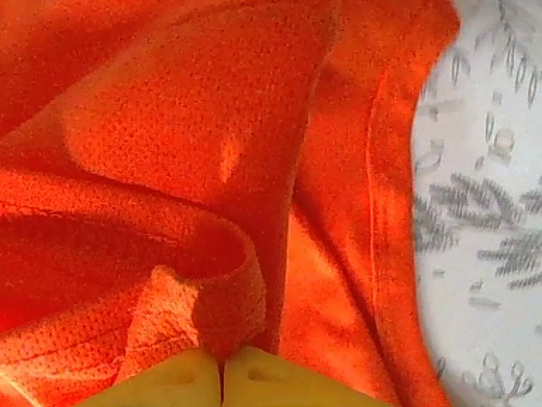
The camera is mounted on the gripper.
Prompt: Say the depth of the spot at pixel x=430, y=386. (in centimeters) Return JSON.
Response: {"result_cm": 19.4}

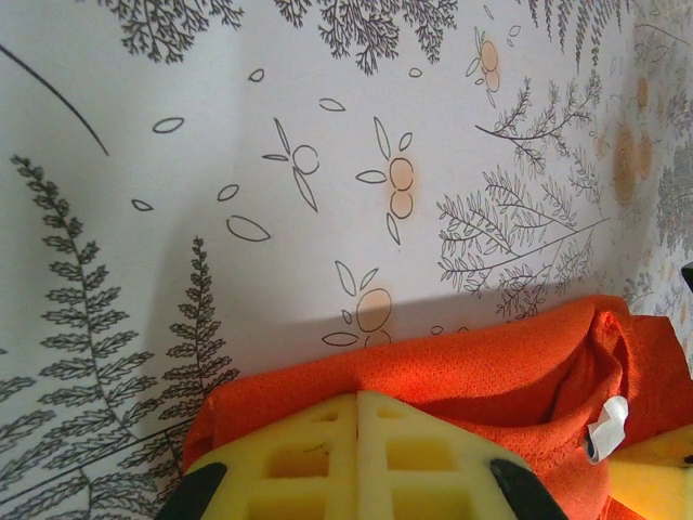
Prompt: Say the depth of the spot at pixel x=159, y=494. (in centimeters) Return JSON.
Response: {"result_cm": 7.5}

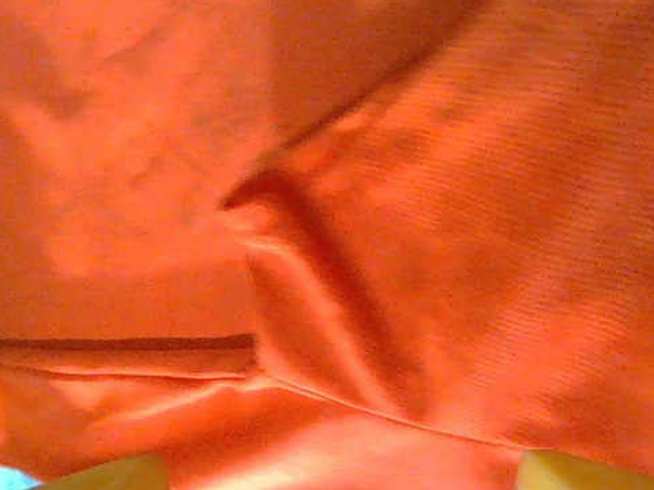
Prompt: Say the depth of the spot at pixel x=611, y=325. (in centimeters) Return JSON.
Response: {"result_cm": 12.1}

